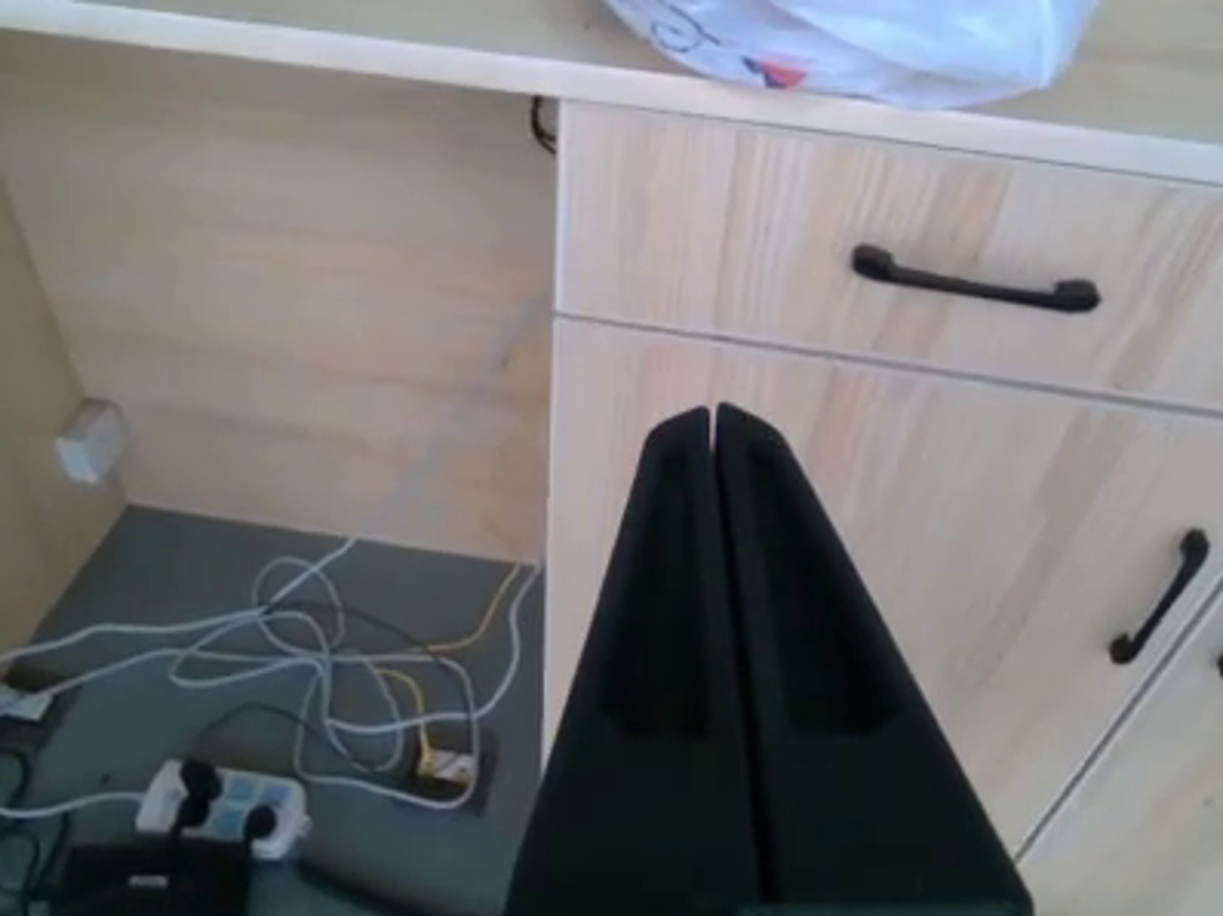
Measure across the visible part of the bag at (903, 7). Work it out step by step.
Real size ≈ 21.1 cm
Edges: (613, 7), (1092, 7)
Size in pixels = 1092 - 613 = 479 px
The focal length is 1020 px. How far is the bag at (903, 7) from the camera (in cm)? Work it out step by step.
Distance = focal length · real size / size in pixels = 1020 · 21.1 / 479 = 44.9 cm
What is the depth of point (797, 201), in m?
0.52
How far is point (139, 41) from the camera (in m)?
0.50
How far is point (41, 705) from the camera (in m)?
1.24
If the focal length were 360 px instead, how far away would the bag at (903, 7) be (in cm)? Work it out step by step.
Distance = focal length · real size / size in pixels = 360 · 21.1 / 479 = 15.9 cm
